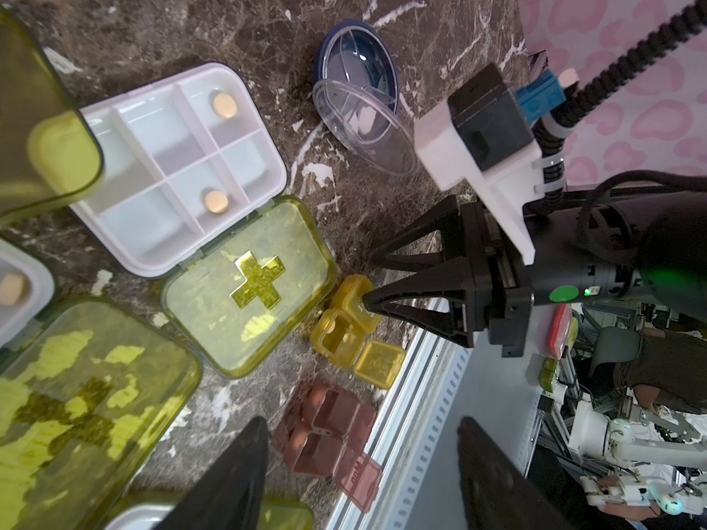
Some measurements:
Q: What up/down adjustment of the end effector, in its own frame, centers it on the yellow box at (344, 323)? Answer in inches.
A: Go 1.9 inches down.
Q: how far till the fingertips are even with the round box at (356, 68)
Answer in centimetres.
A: 19.6 centimetres ahead.
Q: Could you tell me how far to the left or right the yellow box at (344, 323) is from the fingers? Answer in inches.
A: It comes to 0.5 inches left.
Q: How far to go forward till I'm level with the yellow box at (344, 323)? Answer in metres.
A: 0.115 metres from the fingertips.
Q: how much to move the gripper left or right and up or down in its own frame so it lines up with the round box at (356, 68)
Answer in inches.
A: Shift 0.1 inches left and 4.3 inches up.
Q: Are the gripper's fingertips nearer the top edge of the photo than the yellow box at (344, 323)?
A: No.
